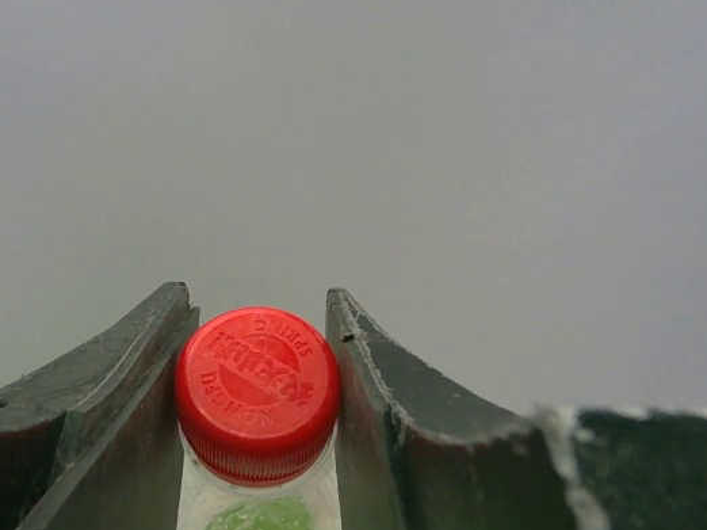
<question>the red cap near <255, 376>, width
Reply in plain English.</question>
<answer>The real width of the red cap near <255, 376> is roughly 2.8 centimetres.</answer>
